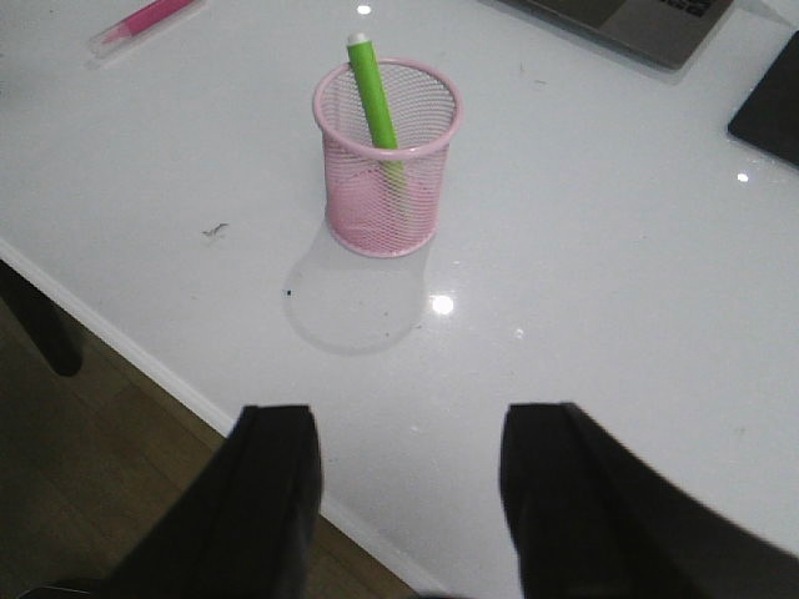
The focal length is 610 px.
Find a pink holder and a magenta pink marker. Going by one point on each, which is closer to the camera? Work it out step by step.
Pink holder: pixel (383, 192), depth ≈ 36.9 cm
Magenta pink marker: pixel (120, 34), depth ≈ 53.6 cm
Depths: 36.9 < 53.6
Closer: pink holder
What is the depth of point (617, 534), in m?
0.081
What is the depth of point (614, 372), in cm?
38.0
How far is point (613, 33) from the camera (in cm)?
56.9
